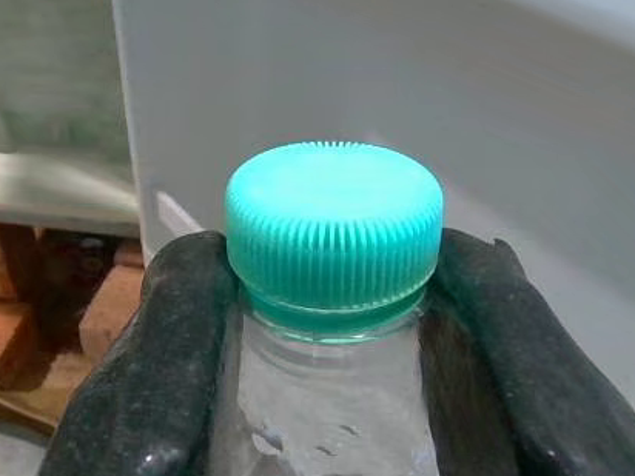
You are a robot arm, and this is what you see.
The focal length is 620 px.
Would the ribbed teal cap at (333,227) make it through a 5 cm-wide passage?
yes

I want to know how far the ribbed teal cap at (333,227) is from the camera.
I'd say 7.3 cm.

